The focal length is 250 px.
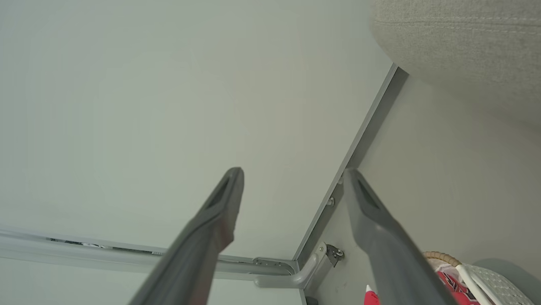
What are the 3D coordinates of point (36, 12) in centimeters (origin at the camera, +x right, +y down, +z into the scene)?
(-48.8, -29.1, 51.9)

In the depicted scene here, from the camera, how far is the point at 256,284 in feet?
2.726

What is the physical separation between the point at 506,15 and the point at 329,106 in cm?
55.2

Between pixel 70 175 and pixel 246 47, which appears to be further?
pixel 70 175

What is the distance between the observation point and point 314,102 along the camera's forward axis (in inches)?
27.66

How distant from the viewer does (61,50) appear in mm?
560

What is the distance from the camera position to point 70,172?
0.695 m

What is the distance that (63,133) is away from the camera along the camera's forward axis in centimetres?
64.3

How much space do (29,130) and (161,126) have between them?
31.1cm

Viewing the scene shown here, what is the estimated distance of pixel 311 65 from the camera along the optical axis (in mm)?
654

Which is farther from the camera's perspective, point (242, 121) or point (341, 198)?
point (341, 198)

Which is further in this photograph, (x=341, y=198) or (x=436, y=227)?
(x=341, y=198)

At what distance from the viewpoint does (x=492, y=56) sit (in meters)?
0.187

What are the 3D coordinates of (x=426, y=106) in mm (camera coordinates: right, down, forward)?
(403, -118, 618)

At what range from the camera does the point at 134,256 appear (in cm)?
79.7

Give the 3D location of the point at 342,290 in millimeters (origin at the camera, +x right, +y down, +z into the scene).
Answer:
(232, 444, 780)

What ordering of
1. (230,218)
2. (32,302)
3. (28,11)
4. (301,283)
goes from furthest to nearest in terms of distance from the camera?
(301,283) > (32,302) > (28,11) > (230,218)

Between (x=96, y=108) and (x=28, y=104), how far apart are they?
0.148 m

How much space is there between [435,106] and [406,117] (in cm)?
9.6

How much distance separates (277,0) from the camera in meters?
0.579

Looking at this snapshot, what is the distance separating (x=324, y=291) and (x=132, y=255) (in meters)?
0.657

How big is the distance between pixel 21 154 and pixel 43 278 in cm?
32.7

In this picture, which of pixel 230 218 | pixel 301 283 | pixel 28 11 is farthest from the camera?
pixel 301 283
